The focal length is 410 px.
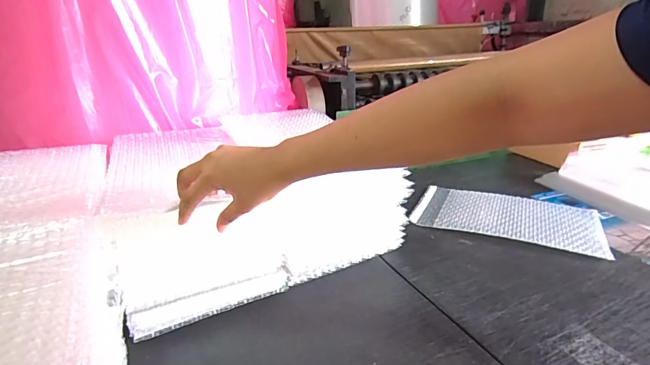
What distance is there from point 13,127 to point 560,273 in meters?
0.870

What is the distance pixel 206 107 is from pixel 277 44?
0.251 m

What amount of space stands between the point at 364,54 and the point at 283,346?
1610 millimetres

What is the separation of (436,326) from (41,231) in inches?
16.20

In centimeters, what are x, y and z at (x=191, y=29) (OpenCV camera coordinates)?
(-22.4, -25.9, 68.5)

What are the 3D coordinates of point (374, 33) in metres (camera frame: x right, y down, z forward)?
(0.221, -0.671, 1.829)

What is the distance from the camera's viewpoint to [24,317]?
0.270m

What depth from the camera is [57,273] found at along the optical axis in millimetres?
315

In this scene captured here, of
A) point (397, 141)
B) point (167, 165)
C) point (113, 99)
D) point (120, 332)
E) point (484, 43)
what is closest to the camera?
point (397, 141)

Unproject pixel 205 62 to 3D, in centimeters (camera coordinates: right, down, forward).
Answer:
(-21.1, -21.2, 71.6)

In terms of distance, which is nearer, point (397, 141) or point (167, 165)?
point (397, 141)

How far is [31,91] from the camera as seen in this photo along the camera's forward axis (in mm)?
652

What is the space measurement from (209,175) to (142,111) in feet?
1.149

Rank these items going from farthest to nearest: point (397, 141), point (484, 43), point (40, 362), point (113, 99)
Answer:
point (484, 43) > point (113, 99) > point (397, 141) > point (40, 362)

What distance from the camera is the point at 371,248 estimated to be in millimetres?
590

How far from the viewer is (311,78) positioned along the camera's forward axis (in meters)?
1.012

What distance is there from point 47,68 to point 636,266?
3.054 feet

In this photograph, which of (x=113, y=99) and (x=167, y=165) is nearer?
(x=167, y=165)

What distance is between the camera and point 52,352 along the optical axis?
0.237 m

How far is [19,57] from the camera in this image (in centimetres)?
63.3

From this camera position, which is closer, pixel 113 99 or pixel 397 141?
pixel 397 141

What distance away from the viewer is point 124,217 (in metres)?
0.430

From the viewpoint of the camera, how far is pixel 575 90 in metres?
0.261
